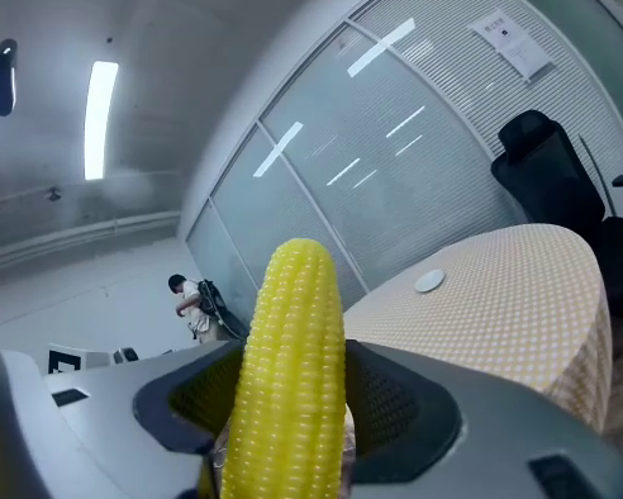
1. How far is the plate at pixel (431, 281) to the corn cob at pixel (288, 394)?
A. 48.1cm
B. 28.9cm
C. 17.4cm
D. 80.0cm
D.
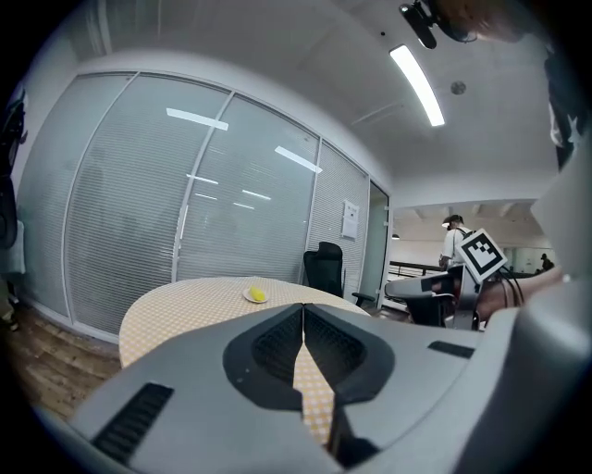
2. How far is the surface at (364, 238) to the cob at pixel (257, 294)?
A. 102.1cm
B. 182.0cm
B.
